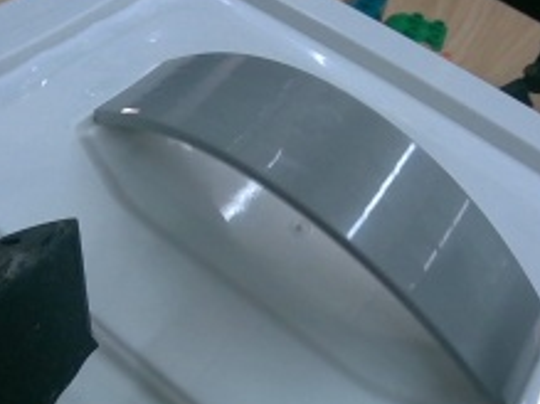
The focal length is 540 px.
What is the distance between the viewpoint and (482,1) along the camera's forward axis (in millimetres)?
449

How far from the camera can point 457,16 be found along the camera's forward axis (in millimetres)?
432

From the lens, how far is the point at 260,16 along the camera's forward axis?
0.22 meters

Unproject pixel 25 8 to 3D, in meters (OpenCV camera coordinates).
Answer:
(-0.085, -0.068, 0.194)

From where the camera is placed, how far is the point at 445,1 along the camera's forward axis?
1.452 feet

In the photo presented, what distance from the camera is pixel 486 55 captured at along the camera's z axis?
40.5cm

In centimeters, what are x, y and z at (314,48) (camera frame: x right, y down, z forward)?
(1.7, -6.0, 21.0)

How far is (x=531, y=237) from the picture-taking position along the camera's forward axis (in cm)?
17.0

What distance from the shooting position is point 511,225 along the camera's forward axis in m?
0.17

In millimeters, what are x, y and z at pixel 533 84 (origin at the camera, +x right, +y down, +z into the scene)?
(165, -73, 329)

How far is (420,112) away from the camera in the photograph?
0.644ft

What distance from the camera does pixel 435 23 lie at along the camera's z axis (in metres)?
0.39
